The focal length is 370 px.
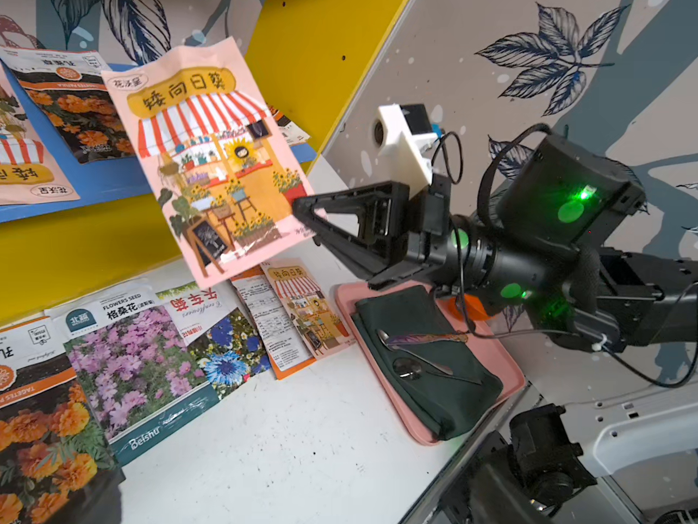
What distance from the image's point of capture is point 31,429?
27.3 centimetres

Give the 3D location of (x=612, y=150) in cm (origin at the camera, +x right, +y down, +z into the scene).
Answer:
(43.3, -17.2, 69.1)

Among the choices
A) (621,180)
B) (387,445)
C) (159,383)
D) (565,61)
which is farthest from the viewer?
(565,61)

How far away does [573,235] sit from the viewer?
0.926 ft

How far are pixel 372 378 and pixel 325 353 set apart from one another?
9.0 cm

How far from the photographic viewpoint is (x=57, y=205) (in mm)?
270

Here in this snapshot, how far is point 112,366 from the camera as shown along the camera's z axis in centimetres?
34.1

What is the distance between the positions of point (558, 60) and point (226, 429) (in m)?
0.78

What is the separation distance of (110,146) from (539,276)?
0.40m

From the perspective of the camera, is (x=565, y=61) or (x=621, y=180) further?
(x=565, y=61)

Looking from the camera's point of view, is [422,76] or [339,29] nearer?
[339,29]

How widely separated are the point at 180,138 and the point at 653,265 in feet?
1.26

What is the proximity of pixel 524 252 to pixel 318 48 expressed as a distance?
41.5 cm

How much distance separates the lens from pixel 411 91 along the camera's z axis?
0.88 meters

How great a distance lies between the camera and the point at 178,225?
0.816 feet

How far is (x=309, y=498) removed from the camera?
1.267 ft

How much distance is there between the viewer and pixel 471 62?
79.8 centimetres

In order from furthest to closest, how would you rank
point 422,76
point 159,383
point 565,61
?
point 422,76 > point 565,61 > point 159,383

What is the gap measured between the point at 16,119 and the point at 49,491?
298 millimetres

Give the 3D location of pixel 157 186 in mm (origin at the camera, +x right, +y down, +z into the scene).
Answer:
(-140, -51, 251)

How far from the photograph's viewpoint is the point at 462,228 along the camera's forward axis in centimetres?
29.8

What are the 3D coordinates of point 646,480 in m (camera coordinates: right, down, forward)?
(0.521, 0.365, 0.723)

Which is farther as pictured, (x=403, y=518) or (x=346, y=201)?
(x=403, y=518)
